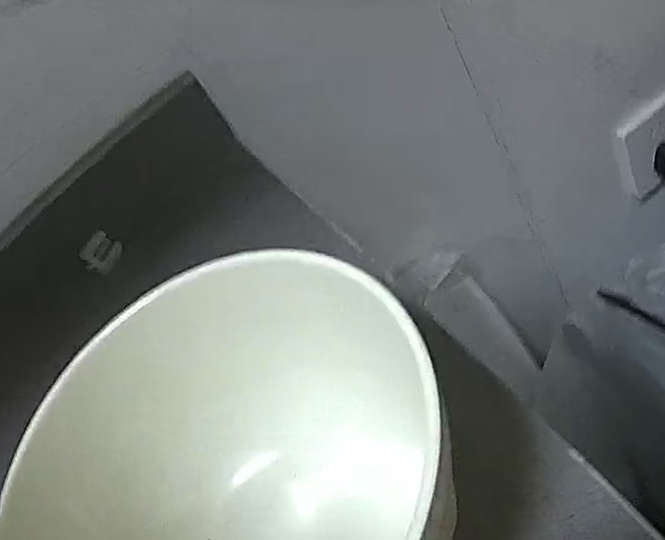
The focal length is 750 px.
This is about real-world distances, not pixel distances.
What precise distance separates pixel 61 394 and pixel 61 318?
18.7cm

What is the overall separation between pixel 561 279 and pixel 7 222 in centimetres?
48.1

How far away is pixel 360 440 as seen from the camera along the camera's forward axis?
0.777 ft

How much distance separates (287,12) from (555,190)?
29.3 centimetres

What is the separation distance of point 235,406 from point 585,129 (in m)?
0.453

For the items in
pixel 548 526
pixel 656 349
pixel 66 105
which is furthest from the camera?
pixel 656 349

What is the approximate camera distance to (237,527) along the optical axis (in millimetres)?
251

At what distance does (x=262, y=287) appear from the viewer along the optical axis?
0.767 ft

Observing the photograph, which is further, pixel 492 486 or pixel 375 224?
pixel 375 224

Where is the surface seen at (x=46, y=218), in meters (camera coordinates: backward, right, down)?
(-0.408, -0.163, -0.034)

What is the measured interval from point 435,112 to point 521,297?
215 millimetres

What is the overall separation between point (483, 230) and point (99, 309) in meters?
0.323

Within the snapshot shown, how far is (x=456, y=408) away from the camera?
0.252 metres

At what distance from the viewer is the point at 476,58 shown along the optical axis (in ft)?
1.689

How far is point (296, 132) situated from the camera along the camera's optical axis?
47.6cm

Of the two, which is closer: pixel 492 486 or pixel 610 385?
pixel 492 486

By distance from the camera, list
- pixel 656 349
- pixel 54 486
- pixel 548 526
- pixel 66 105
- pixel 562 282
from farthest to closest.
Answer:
1. pixel 562 282
2. pixel 656 349
3. pixel 66 105
4. pixel 54 486
5. pixel 548 526

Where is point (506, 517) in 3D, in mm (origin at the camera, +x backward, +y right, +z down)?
(-218, 54, 76)

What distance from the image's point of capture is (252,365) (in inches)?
9.74

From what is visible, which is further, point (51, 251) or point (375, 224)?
point (375, 224)

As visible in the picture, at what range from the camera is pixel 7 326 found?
1.374 feet

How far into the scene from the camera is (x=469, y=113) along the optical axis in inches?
21.07

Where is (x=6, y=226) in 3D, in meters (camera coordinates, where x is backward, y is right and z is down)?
(-0.412, -0.191, -0.031)
